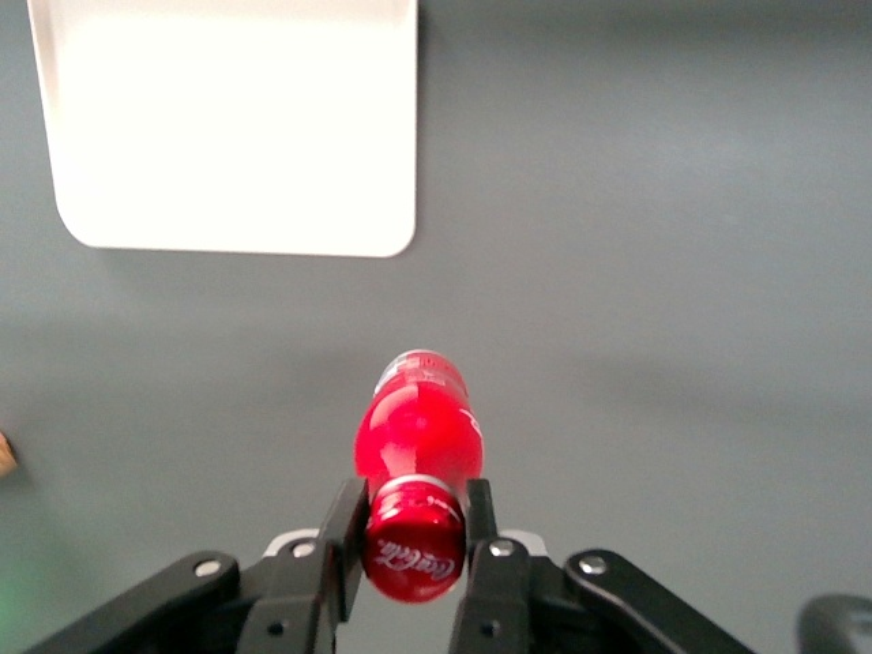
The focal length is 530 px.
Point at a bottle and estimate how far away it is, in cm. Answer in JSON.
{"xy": [418, 448], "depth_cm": 16.8}
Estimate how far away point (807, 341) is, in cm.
53.0
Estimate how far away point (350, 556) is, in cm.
12.7
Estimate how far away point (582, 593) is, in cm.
9.8
